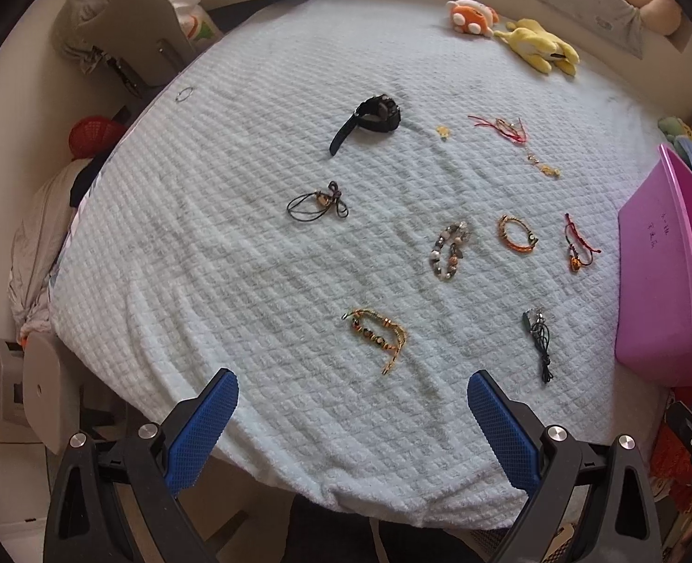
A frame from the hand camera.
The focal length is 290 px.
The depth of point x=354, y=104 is seventeen inches.
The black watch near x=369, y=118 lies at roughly sixteen inches from the camera.
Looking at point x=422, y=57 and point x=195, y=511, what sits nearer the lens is point x=422, y=57.
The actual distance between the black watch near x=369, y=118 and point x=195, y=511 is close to fifty-four inches.
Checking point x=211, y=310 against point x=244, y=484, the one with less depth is point x=211, y=310.
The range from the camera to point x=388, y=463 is ten inches.
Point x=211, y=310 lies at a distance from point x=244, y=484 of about thirty-three inches.
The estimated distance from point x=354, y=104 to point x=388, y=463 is twenty-one inches.
